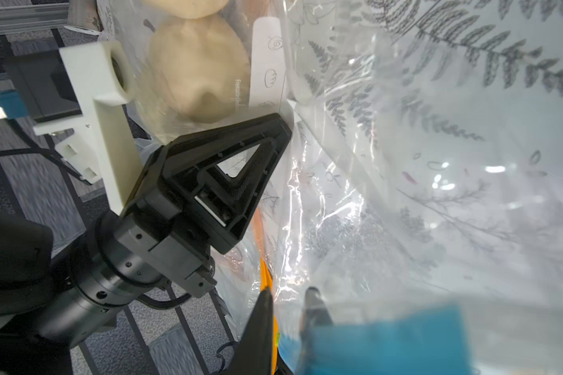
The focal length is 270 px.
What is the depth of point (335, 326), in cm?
23.7
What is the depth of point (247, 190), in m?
0.17
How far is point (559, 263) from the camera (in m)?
0.10
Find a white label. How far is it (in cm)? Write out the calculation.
Position in the image: (269, 67)
Opposite edges: (251, 60), (285, 63)
Apparent span = sqrt((285 - 251)^2 + (63 - 60)^2) = 34 px
True span ≈ 2.4 cm
Depth = focal length * true span / apparent span = 270 * 2.4 / 34 = 19.1 cm
